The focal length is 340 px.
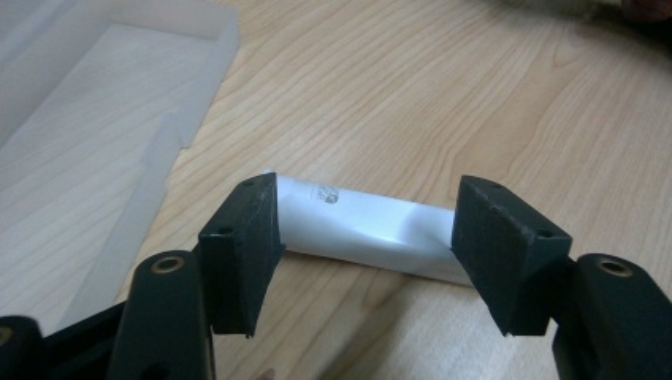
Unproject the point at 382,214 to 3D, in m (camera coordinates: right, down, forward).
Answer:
(0.017, 0.009, 0.119)

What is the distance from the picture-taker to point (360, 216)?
4.63 inches

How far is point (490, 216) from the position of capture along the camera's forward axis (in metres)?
0.081

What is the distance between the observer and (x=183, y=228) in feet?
0.406

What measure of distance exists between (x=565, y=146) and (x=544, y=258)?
12.7 cm

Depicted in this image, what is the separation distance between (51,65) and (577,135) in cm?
25.0

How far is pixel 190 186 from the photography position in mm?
133

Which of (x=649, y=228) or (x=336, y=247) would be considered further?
(x=649, y=228)

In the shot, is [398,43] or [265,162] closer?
[265,162]

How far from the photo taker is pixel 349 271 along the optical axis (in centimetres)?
12.3

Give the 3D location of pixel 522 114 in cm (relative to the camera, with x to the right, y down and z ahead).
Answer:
(9.7, -3.9, 17.7)

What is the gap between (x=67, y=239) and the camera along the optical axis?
0.383 ft

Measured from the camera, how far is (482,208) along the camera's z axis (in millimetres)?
85

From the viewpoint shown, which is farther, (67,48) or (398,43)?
(398,43)

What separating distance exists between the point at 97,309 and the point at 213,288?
62 mm

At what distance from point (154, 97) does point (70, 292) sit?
88mm

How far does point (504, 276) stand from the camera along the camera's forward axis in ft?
0.247
